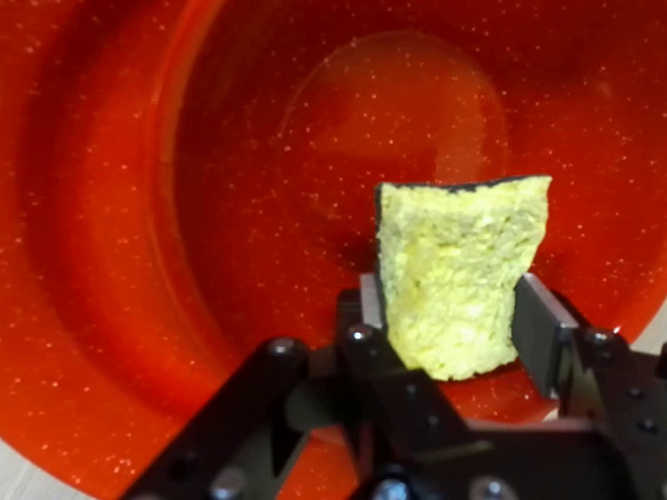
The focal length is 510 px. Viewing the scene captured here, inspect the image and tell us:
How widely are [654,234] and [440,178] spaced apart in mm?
76

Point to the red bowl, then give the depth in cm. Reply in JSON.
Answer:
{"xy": [392, 104], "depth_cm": 18.1}

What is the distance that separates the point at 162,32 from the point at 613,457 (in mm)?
162

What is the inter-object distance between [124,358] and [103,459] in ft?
0.116

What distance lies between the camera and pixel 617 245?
18.0cm

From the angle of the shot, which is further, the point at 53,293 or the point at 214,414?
the point at 53,293

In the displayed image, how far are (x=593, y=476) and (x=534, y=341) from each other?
64 mm

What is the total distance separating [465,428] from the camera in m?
0.089

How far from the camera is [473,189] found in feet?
0.495

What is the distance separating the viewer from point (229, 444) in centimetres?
9.2

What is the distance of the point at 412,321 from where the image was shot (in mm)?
158

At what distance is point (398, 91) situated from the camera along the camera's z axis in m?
0.180

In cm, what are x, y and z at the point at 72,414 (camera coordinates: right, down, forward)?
(-9.0, 5.7, 17.8)

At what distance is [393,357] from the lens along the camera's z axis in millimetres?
116

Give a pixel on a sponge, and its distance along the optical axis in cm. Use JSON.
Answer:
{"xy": [463, 271], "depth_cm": 15.5}

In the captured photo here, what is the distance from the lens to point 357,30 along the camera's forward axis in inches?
6.65

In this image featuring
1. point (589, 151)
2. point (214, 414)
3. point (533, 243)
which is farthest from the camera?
point (589, 151)

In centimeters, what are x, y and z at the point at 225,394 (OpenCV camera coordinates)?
(-2.2, 2.9, 10.5)
